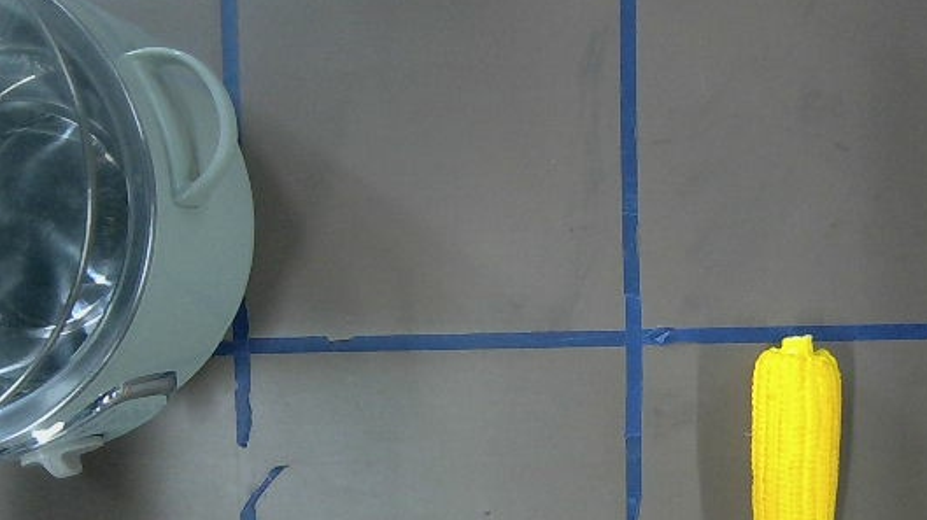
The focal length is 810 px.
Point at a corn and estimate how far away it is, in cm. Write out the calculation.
Pixel: (794, 484)
Edges: (750, 491), (838, 491)
Size in pixels = 838 − 750 = 88 px
Actual size ≈ 5.0 cm
Distance = focal length × actual size / size in pixels = 810 × 5.0 / 88 = 46.0 cm
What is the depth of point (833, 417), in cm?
46.5
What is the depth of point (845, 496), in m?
0.51
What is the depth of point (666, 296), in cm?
49.9
